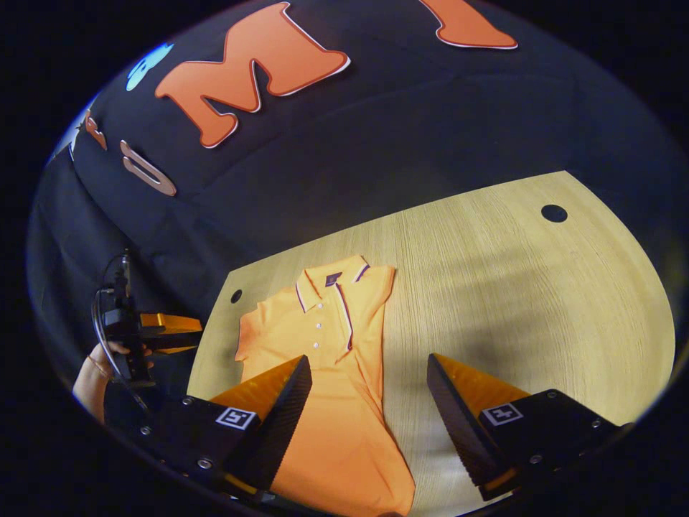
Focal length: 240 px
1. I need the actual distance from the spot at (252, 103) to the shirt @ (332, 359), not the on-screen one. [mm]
512 mm
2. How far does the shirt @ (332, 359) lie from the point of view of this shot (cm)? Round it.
33 cm
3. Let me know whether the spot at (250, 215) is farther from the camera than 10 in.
yep
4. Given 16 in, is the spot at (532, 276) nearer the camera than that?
yep
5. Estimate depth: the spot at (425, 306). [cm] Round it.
32 cm
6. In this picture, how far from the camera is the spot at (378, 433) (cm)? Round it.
21 cm
